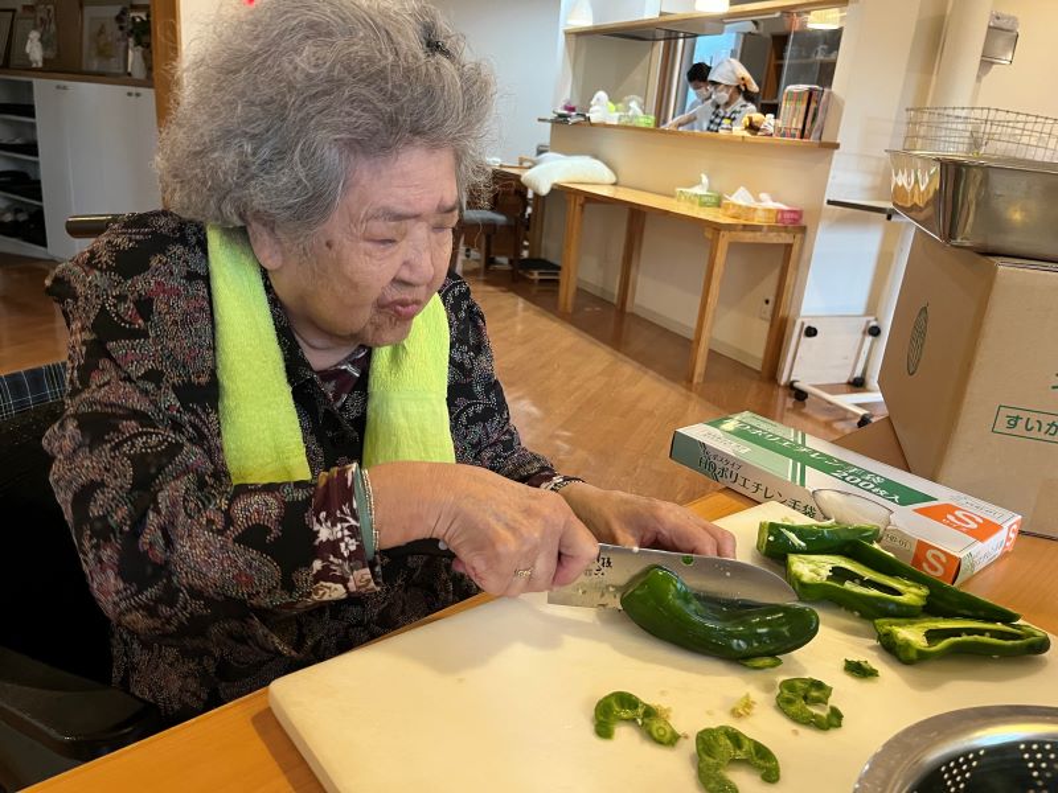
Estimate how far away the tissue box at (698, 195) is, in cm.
419.5
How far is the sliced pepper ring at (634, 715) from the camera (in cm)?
62.0
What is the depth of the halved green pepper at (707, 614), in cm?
71.4
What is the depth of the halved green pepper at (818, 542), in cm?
86.9
